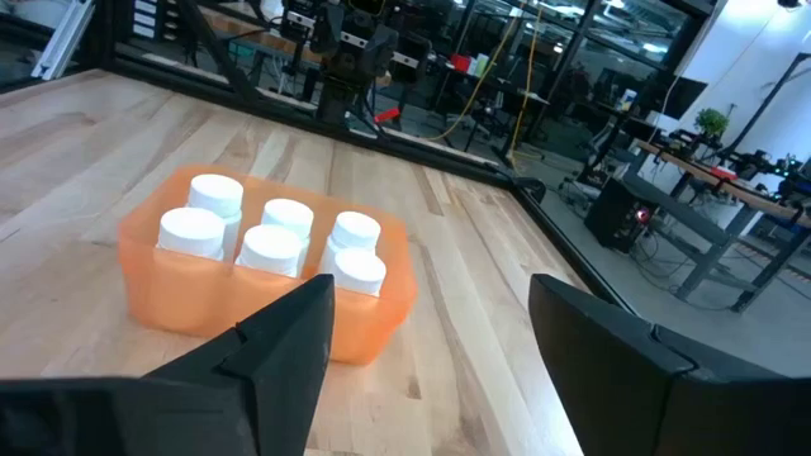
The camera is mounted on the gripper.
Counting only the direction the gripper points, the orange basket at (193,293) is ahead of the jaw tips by 0.12 m.
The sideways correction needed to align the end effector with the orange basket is 0.13 m left.
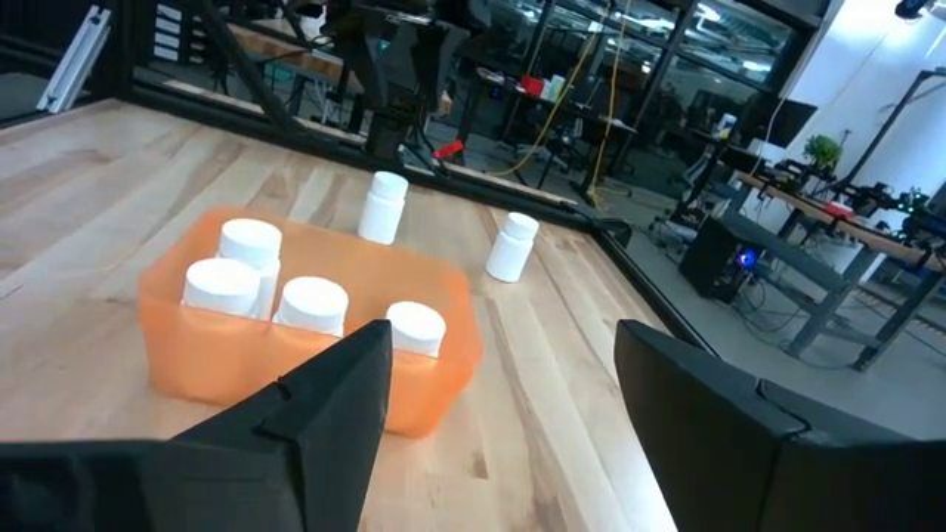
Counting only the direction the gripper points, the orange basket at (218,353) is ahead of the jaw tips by 0.12 m.
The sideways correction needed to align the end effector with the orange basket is 0.14 m left.
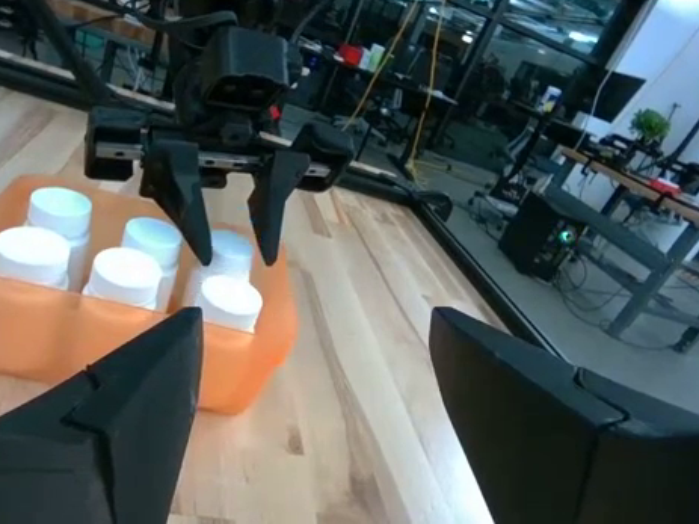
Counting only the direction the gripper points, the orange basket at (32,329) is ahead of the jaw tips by 0.12 m.
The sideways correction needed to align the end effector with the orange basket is 0.13 m left.
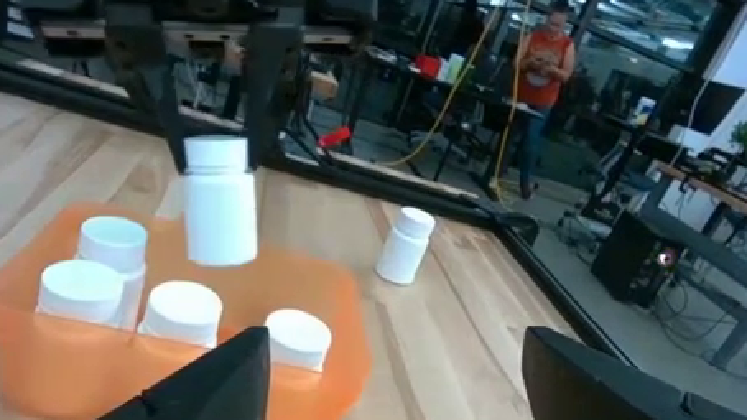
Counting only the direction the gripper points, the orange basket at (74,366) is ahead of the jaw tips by 0.12 m.
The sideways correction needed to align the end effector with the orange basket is 0.14 m left.
